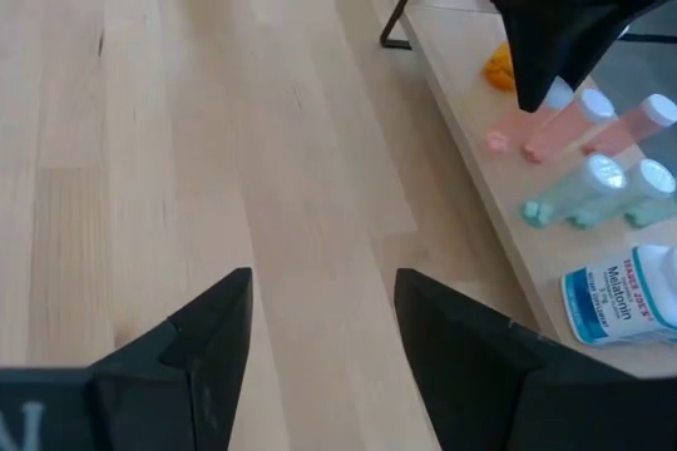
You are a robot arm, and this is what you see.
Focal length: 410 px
Q: Suppose two copies of the small pink bottle located at (591, 112) slid sideways at the same speed in opposite directions. Which way, left or right, is the one that exits the photo last going?
1: left
2: right
A: 1
Q: Would turning the camera to the right make the white cap located at (557, 100) drift toward the edge of the frame?
1: yes
2: no
A: 2
Q: Would cropping away the right half of the photo leave the small pink bottle located at (591, 112) in it?
1: yes
2: no
A: 2
Q: If you kept only the pixel columns with index above width / 2, would the white cap located at (557, 100) still be visible?
1: no
2: yes
A: 2
